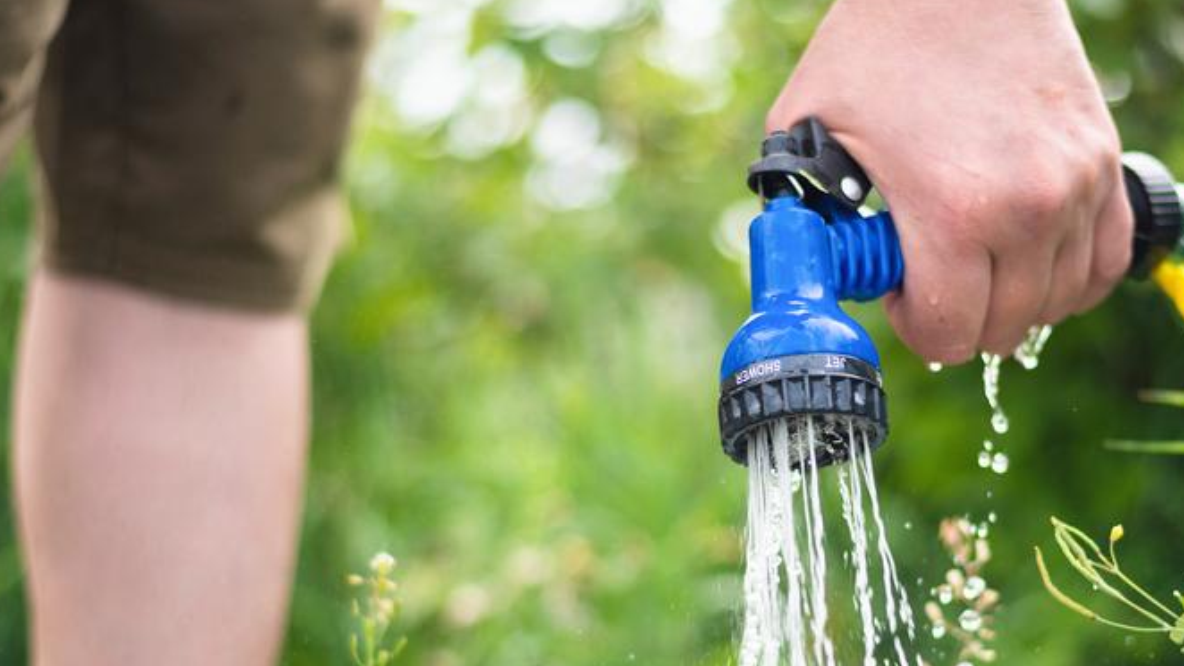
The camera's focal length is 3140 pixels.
Let me know the depth of pixel (x=229, y=74). Tell me briefly.
Answer: 1.54 m, roughly.
Let me know the depth of the blue spray nozzle located at (x=836, y=271). Tell me briefly.
Answer: 1.18 m, roughly.
Let me know the depth of pixel (x=217, y=271). Tell me briefly.
Answer: 1.57 m, roughly.
Let me know the depth of pixel (x=220, y=323). Tell me briefly.
Answer: 1.58 m, roughly.
